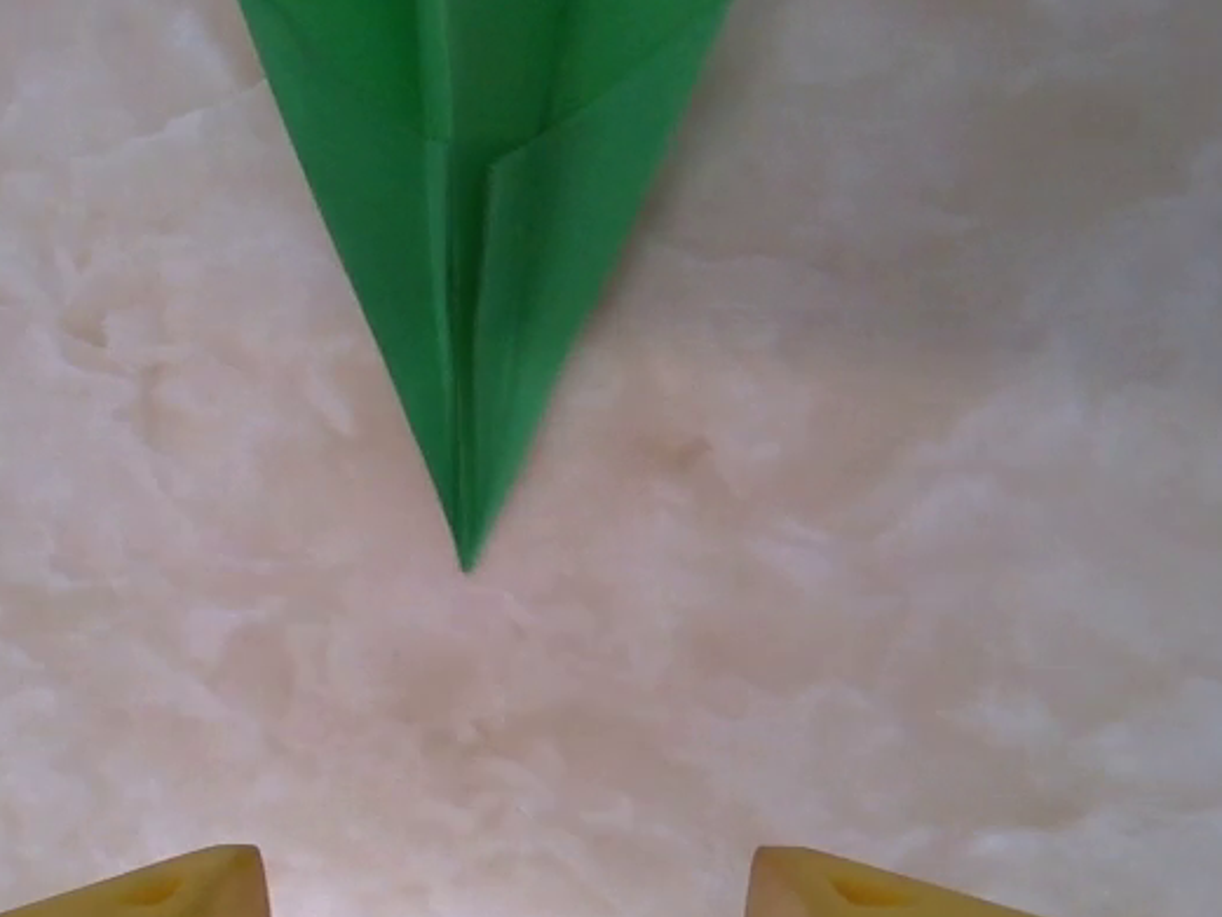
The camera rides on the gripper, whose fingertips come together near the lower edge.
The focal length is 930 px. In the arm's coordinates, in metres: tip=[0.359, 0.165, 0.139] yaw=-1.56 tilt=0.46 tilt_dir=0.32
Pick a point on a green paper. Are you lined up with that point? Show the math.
Green paper: pixel (481, 118)
Where the gripper would land: (585, 685)
Error right in the image ≈ -0.021 m
Error up in the image ≈ 0.126 m
Image right, in the arm's axes = (cos(yaw), sin(yaw)) = (cos(-1.56), sin(-1.56)) = (0.011, -1.000)
Image up, in the arm's axes = (-sin(yaw), cos(yaw)) = (1.000, 0.011)
Move = error right * image right + error up * image up = -0.021 * (0.011, -1.000) + 0.126 * (1.000, 0.011) = (0.126, 0.022) m
Goal = tip + move = (0.359, 0.165) + (0.126, 0.022) = (0.485, 0.187) m
Distance to move = sqrt(0.126^2 + 0.022^2) = 0.128 m
Lined up (within 0.02 m)? 0.128 >= 0.02, so no
